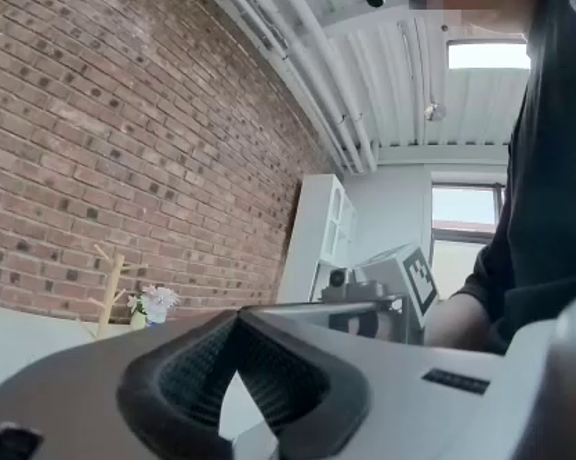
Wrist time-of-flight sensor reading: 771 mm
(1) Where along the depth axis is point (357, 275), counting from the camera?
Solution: Approximately 21.8 cm
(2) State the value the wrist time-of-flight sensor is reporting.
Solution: The wrist time-of-flight sensor reads 771 mm.
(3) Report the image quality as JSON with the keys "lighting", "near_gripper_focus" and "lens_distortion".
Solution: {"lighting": "bright daylight, windows overexposed", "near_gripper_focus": "somewhat blurry", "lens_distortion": "wide-angle"}
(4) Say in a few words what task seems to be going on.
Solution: Unclear; possibly a tabletop manipulation demonstration.
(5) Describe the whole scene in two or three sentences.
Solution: A dark gripper with ridged pads fills the bottom of the view, in a room with a brick wall on the left and a white ceiling with pipes. Near the wall are a light-wood stand with pegs and some pale flowers, and further right are a tall white shelf and a box with a black-and-white marker. A person in a dark top stands at the right edge, in front of a window.
